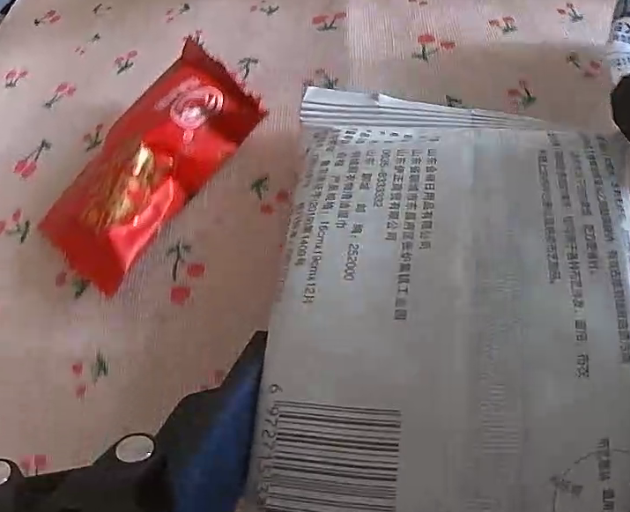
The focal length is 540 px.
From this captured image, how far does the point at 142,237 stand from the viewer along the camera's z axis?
14.6 cm

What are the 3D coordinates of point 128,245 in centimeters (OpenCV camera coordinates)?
(-5.2, -0.2, 14.2)

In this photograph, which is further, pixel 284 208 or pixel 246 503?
pixel 284 208

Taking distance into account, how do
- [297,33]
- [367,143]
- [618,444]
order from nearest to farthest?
[618,444] → [367,143] → [297,33]

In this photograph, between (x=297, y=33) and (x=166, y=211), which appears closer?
(x=166, y=211)

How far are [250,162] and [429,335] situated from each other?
0.088 meters

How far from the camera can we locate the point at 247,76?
18.6 centimetres

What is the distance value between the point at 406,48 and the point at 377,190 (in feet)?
0.288

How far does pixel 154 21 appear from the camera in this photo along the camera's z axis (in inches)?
8.52

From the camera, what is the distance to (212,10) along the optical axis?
213 mm

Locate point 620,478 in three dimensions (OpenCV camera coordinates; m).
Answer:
(0.049, 0.040, 0.076)

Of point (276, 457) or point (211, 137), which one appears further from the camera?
point (211, 137)

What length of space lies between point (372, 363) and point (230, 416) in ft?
0.091

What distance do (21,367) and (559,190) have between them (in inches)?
6.05

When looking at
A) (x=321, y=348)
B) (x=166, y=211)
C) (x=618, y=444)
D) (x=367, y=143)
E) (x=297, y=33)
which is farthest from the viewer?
(x=297, y=33)

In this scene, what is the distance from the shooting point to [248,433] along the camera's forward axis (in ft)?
0.313

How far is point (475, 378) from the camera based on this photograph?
3.64 inches

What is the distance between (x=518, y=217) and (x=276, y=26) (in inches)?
5.33

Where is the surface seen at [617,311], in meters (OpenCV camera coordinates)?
(0.056, 0.012, 0.090)

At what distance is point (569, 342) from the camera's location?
0.296 feet

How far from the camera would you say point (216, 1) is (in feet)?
0.707

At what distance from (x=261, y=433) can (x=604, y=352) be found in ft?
0.211

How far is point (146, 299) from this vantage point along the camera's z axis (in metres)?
0.147
